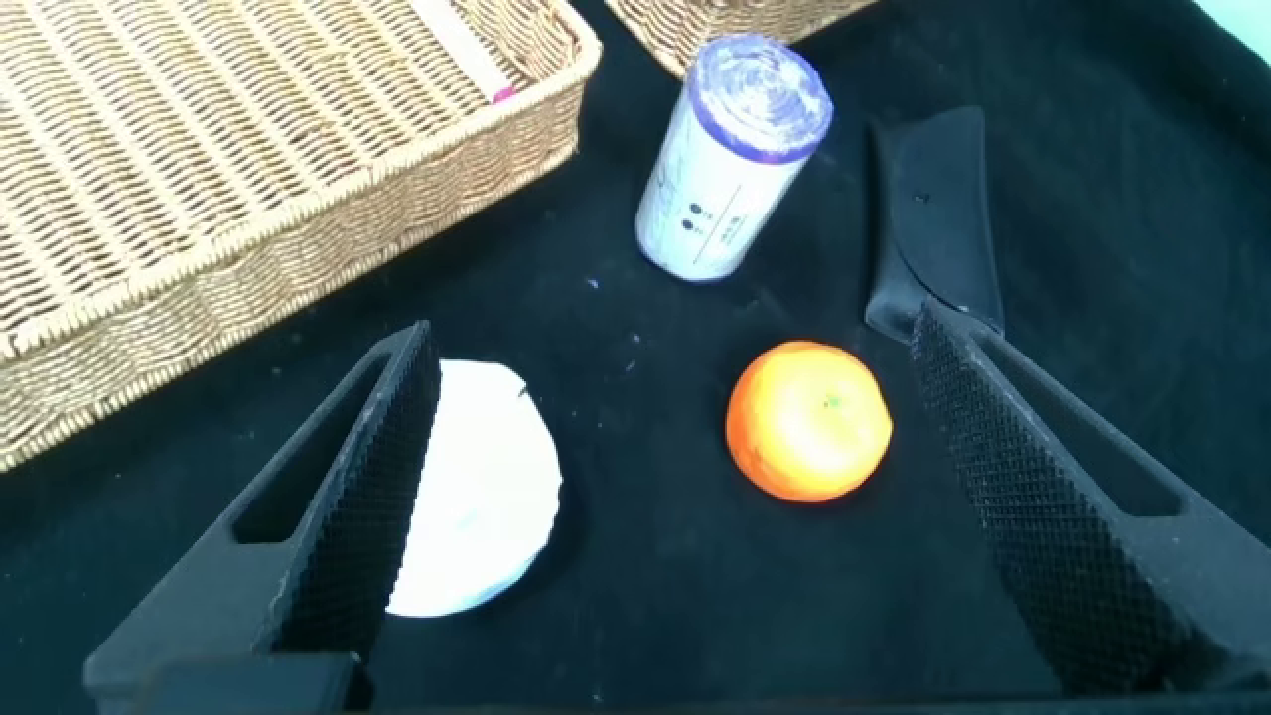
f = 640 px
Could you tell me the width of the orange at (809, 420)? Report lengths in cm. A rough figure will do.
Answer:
~7 centimetres
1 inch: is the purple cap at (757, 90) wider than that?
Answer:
Yes
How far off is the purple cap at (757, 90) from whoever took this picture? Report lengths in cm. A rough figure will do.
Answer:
~27 centimetres
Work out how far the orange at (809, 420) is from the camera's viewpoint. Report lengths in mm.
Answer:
~282 millimetres
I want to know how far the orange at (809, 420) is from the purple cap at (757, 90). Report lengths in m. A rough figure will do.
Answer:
~0.14 metres
